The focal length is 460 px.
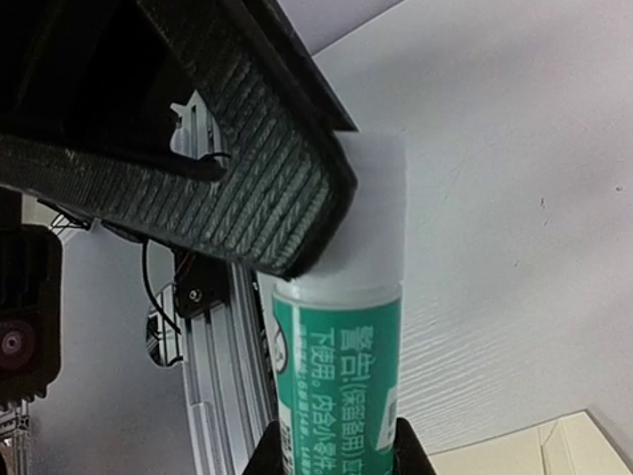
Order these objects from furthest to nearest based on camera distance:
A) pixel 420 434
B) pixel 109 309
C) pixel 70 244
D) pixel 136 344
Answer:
1. pixel 70 244
2. pixel 109 309
3. pixel 136 344
4. pixel 420 434

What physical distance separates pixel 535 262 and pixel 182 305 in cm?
35.1

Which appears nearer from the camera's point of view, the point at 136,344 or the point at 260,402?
the point at 260,402

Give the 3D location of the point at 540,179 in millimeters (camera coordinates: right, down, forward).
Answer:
(177, -44, 329)

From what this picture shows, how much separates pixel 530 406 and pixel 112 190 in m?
0.30

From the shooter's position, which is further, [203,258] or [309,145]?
[203,258]

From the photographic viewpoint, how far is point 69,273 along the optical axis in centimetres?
69.2

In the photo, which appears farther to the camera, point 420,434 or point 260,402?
point 260,402

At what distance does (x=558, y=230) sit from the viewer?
12.13 inches

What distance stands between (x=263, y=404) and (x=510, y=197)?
278 millimetres

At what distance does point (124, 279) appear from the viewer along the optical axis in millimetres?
586

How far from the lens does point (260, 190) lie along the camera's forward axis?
0.06m

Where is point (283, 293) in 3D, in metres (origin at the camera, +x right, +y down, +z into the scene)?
(-0.004, 0.008, 0.061)

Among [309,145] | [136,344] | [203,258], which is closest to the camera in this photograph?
[309,145]

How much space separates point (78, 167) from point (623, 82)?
0.40m

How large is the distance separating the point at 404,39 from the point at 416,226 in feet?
0.75

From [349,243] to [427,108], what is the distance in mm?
393

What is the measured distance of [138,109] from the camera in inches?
3.42

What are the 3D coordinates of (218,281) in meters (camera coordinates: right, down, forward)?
(-0.101, 0.046, 0.461)

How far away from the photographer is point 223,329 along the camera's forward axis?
1.459ft

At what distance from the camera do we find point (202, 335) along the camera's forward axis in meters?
0.46

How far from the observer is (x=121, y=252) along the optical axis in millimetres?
615

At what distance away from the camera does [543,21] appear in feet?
1.23
